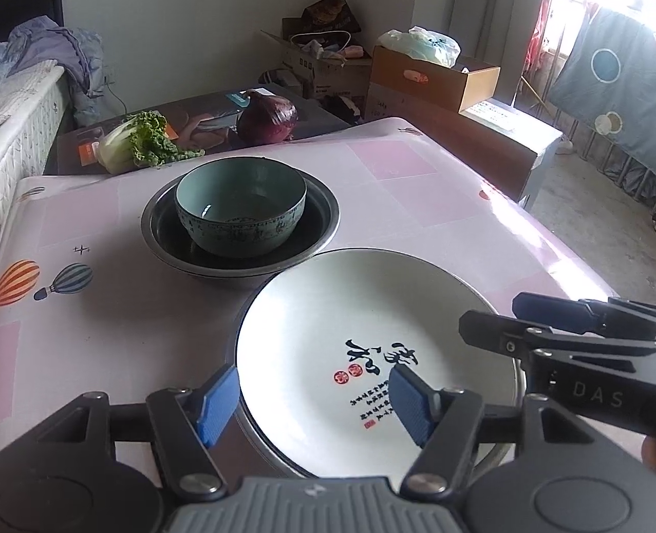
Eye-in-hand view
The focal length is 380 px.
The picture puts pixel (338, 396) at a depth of 23.2cm.
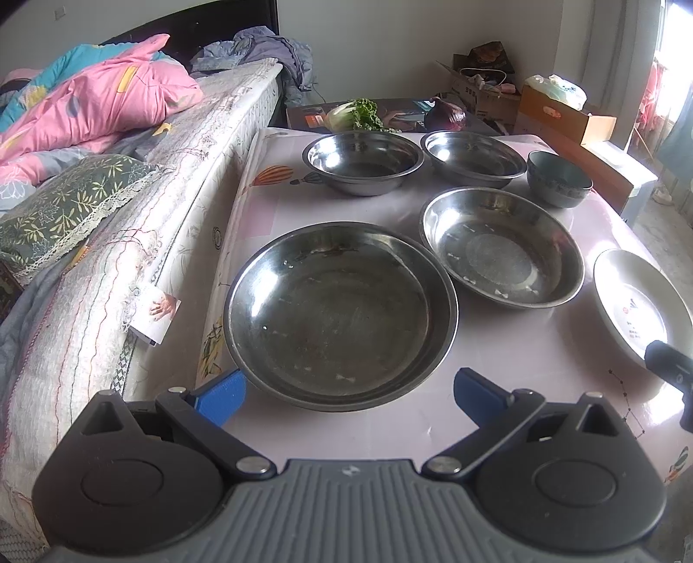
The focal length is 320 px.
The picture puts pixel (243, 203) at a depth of 43.2cm.
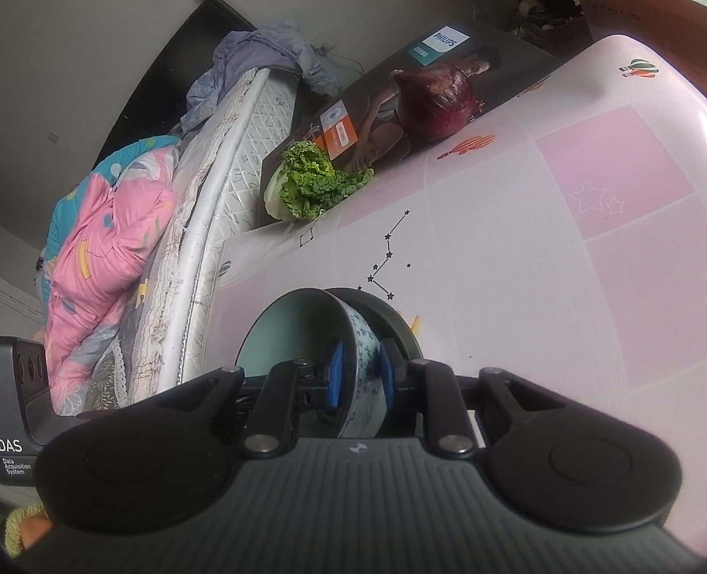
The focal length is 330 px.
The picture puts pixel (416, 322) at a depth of 22.8cm.
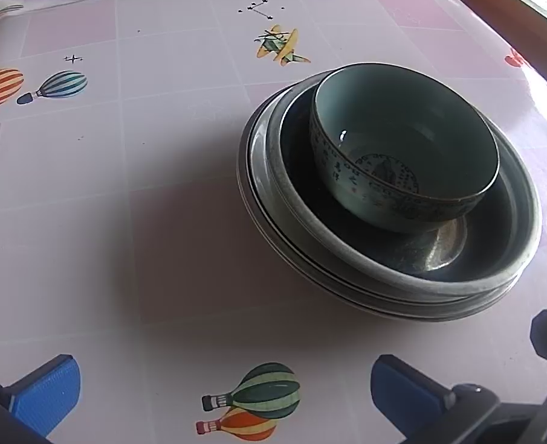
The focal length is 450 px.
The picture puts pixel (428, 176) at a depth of 28.3cm.
